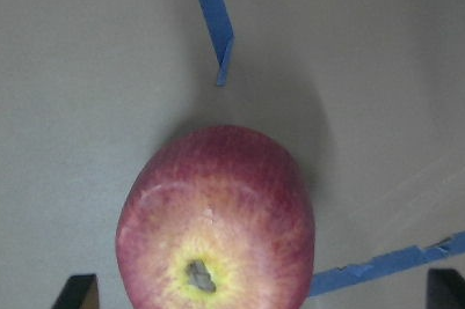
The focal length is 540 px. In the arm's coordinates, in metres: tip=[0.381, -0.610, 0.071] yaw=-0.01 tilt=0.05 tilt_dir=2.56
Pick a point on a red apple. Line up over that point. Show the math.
Red apple: pixel (215, 232)
Going straight down, the gripper lands at: (257, 268)
Error right in the picture: about -0.014 m
Error up in the picture: about 0.012 m
Picture right, in the arm's axes = (cos(yaw), sin(yaw)) = (cos(-0.01), sin(-0.01)) = (1.000, -0.010)
Picture up, in the arm's axes = (-sin(yaw), cos(yaw)) = (0.010, 1.000)
Move = error right * picture right + error up * picture up = -0.014 * (1.000, -0.010) + 0.012 * (0.010, 1.000) = (-0.014, 0.012) m
New position = tip + move = (0.381, -0.610) + (-0.014, 0.012) = (0.367, -0.598) m
Length of the move = sqrt((-0.014)^2 + 0.012^2) = 0.018 m
Lined up already (within 0.02 m)? 0.018 < 0.02, so yes
